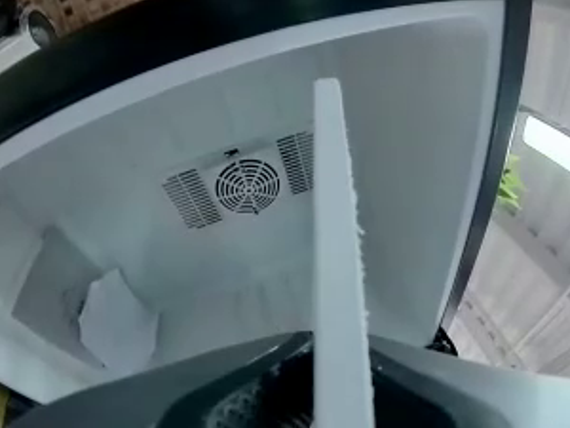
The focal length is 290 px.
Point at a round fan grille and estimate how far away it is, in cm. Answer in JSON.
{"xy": [246, 189], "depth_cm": 33.2}
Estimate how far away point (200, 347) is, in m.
0.38
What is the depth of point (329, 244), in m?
0.09
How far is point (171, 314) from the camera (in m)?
0.41
